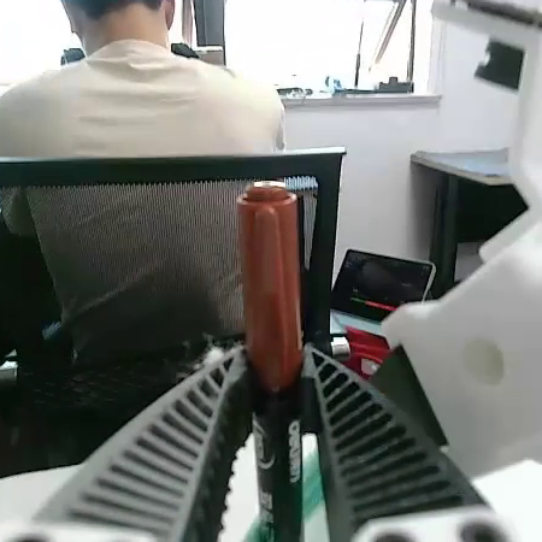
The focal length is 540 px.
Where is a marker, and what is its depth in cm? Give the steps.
Position in the image: (274, 463)
Edge pixels: (250, 363), (301, 360)
Span in pixels = sqrt((301 - 250)^2 + (363 - 360)^2) = 51 px
True span: about 1.2 cm
Depth = focal length * true span / span in pixels = 540 * 1.2 / 51 = 12.7 cm
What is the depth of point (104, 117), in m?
0.754
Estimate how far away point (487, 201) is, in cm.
216.3
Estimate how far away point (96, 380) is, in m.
0.744
